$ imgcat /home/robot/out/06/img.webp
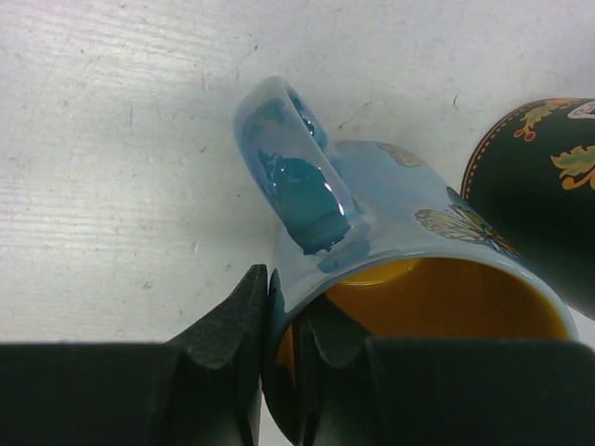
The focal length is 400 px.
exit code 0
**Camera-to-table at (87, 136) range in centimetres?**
Estimated at 18.1 centimetres.

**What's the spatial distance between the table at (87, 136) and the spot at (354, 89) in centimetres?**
13.0 centimetres

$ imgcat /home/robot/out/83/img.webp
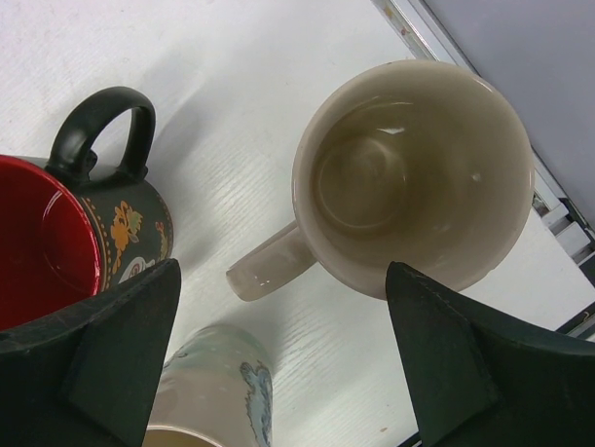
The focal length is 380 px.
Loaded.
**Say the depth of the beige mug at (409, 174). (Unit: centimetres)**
Somewhere near 26.4 centimetres.

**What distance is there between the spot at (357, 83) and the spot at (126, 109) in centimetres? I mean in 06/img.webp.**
They're about 11.2 centimetres apart.

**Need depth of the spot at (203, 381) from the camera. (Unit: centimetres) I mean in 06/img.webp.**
It's roughly 4.5 centimetres from the lens.

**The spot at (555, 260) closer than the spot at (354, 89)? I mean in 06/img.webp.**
Yes

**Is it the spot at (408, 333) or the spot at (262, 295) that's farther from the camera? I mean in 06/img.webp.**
The spot at (408, 333) is deeper.

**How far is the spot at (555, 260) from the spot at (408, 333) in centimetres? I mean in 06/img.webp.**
7.2 centimetres or so.

